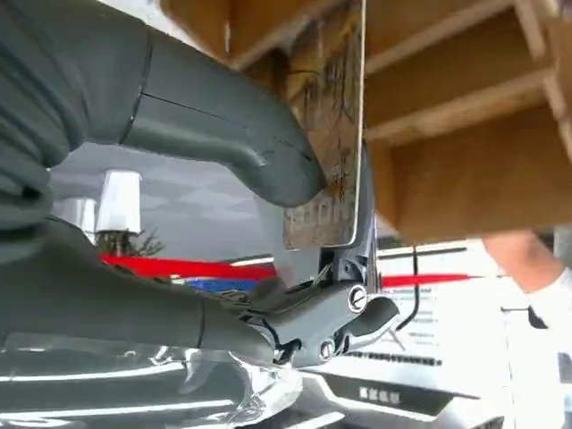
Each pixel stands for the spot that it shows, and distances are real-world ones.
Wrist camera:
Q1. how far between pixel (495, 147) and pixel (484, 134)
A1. approximately 11 mm

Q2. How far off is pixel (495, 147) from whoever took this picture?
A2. approximately 195 mm

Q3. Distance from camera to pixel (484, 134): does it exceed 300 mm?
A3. nope

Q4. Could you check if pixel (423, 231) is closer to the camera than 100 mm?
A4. nope

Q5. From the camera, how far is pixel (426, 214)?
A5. approximately 212 mm

